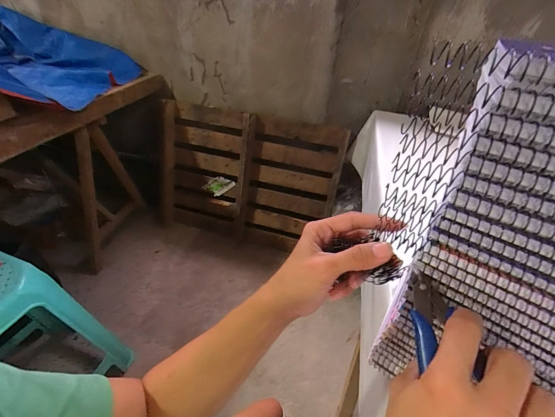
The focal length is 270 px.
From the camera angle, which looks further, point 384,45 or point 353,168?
point 353,168

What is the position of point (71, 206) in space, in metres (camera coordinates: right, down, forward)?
(-1.143, -0.010, 1.493)

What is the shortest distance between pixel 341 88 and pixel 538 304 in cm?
117.4

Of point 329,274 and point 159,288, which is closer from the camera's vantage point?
point 329,274

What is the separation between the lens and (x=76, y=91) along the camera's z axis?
3.496 feet

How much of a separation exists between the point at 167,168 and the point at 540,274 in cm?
159.6

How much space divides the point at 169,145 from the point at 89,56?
1.617ft

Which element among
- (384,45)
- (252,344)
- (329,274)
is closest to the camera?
(329,274)

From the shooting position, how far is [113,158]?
1.412 m

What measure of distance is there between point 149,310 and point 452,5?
1.703 m

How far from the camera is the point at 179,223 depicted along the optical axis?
1615 mm

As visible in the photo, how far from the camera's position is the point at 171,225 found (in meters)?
1.598

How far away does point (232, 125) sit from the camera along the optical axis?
4.366 ft

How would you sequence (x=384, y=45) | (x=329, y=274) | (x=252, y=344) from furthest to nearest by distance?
1. (x=384, y=45)
2. (x=252, y=344)
3. (x=329, y=274)

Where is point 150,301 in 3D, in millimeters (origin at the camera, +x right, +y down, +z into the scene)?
(-592, 435, 1255)

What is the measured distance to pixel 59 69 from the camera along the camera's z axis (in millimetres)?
1150

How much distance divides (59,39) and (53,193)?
76.2 cm

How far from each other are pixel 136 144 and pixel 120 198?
33.3 centimetres

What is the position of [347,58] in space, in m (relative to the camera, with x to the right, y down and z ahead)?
(0.291, -0.620, 1.111)

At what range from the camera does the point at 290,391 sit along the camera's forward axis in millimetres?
1018

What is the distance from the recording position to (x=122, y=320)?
1173 mm

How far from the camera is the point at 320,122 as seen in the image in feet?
4.219

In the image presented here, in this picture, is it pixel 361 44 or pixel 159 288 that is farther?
pixel 159 288
